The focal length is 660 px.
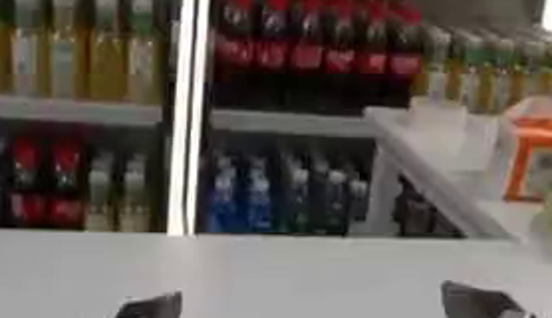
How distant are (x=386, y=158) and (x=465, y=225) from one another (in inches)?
13.82

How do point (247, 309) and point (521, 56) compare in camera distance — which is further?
point (521, 56)

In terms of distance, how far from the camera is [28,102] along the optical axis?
4.111 feet

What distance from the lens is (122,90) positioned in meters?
1.304

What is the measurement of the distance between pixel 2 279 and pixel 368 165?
1133 mm

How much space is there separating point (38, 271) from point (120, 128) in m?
1.006

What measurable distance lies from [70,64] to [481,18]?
103.6 cm

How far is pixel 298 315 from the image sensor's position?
1.602 ft

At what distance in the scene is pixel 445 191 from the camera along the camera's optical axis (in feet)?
2.809

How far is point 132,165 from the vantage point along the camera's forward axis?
140.7 cm

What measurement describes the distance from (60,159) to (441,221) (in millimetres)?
830

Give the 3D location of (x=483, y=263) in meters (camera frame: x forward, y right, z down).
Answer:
(0.609, 0.196, 0.098)

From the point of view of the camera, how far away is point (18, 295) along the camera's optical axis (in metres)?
0.472

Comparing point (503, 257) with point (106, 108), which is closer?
point (503, 257)

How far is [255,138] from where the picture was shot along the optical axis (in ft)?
5.155

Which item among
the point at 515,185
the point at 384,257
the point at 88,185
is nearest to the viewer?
the point at 384,257

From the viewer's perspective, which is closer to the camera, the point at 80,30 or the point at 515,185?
the point at 515,185

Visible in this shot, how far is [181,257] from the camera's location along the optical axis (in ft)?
1.823

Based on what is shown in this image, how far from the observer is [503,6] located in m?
1.731

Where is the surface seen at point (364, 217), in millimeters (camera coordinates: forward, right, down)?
(1444, 196, 129)

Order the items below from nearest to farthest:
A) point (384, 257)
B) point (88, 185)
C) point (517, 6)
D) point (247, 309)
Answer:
point (247, 309) → point (384, 257) → point (88, 185) → point (517, 6)

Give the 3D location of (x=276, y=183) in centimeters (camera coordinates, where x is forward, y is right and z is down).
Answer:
(144.3, 0.4, 5.4)

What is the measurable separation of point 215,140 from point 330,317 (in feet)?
3.567
